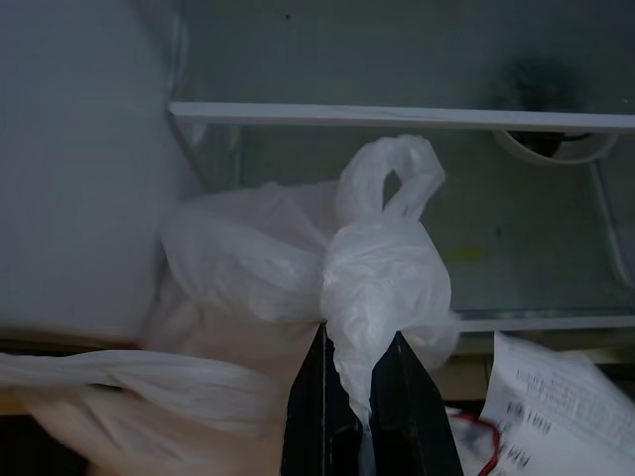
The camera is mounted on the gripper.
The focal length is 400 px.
**Question:** What's the distance to the spot at pixel [162, 109] from the camera position, in centimeters? Just the number.
**Answer:** 30.9

**Question:** How much distance separates the camera from the spot at pixel [387, 315], in centimeters? Just the number.
**Answer:** 8.5

**Question:** How far is the spot at pixel [599, 183] from where the picture was taken, in centimeters? Just the number.
**Answer:** 49.2

**Question:** The spot at pixel [362, 185] — depth, in centimeters? Just the number.
**Answer:** 12.7

**Question:** Is the spot at pixel [357, 184] further away from the camera than the spot at pixel [339, 412]?
**Answer:** Yes

**Question:** Could you estimate how far the spot at pixel [330, 417] is from the camera, in centimeters? Just the number.
**Answer:** 7.0

**Question:** So how far is the spot at pixel [387, 315] from the spot at pixel [357, 184], in centimeters? Just the number.
**Answer:** 5.3

